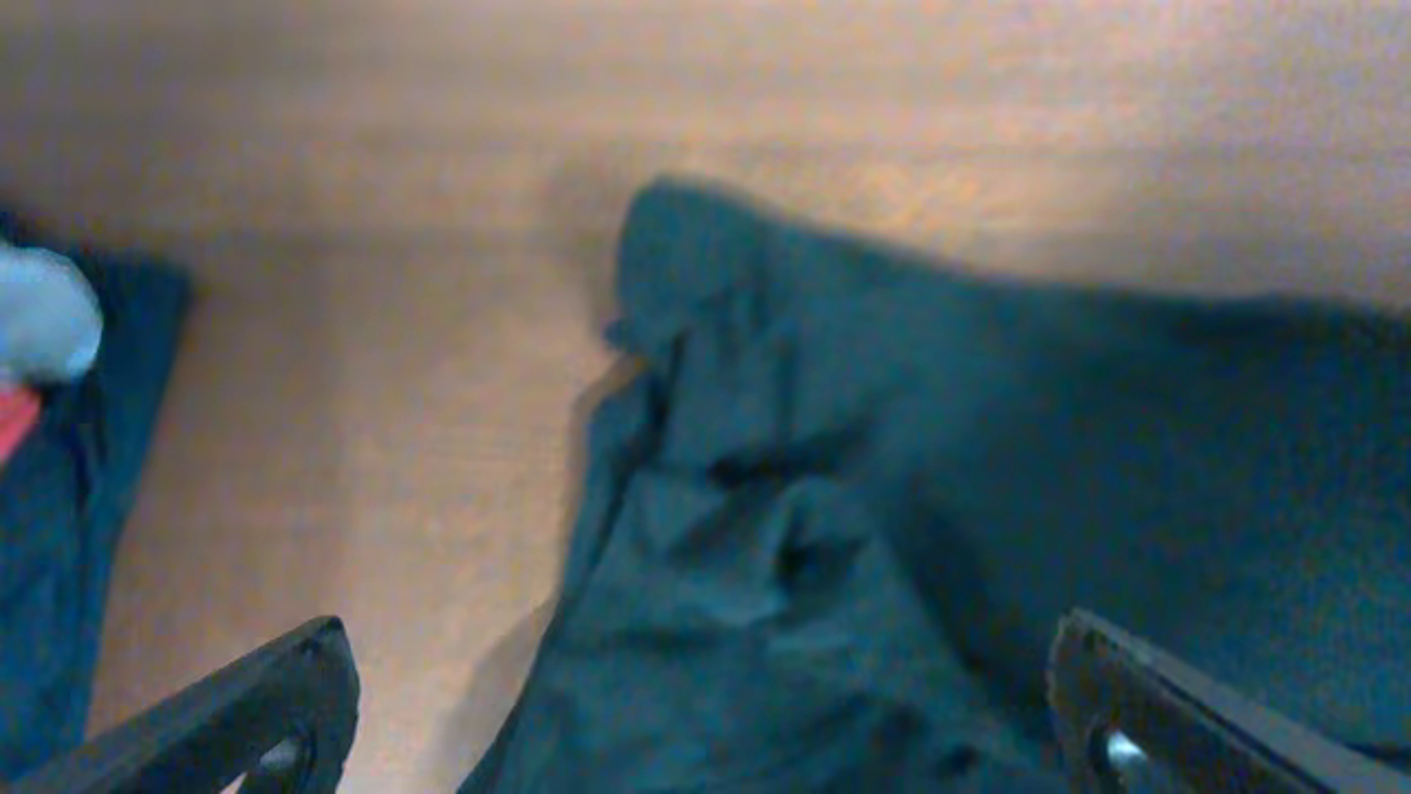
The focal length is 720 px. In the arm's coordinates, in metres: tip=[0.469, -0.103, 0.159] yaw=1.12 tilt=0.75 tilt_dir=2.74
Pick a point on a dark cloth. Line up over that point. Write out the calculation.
Dark cloth: at (922, 455)
Going straight down, the gripper lands at: (726, 626)
Offset right in the image ≈ 0.074 m
Offset up in the image ≈ 0.063 m
Image right, in the arm's axes = (cos(yaw), sin(yaw)) = (cos(1.12), sin(1.12)) = (0.436, 0.900)
Image up, in the arm's axes = (-sin(yaw), cos(yaw)) = (-0.900, 0.436)
Move = offset right × image right + offset up × image up = 0.074 × (0.436, 0.900) + 0.063 × (-0.900, 0.436) = (-0.024, 0.094) m
New position = tip + move = (0.469, -0.103) + (-0.024, 0.094) = (0.445, -0.009) m
Distance to move = √((-0.024)² + 0.094²) = 0.097 m
Already lined up (within 0.02 m)? 0.097 ≥ 0.02, so no
